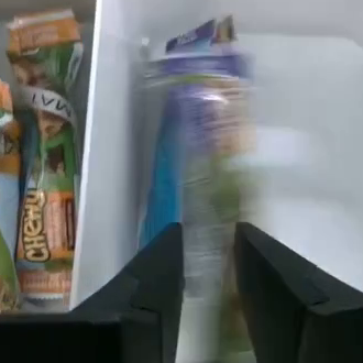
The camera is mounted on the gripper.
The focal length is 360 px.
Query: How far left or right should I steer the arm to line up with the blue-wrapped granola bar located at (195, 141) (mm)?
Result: 4 left
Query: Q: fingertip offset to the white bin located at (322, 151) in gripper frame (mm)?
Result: 63 right / 5 up / 74 forward
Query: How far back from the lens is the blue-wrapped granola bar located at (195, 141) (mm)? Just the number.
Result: 112
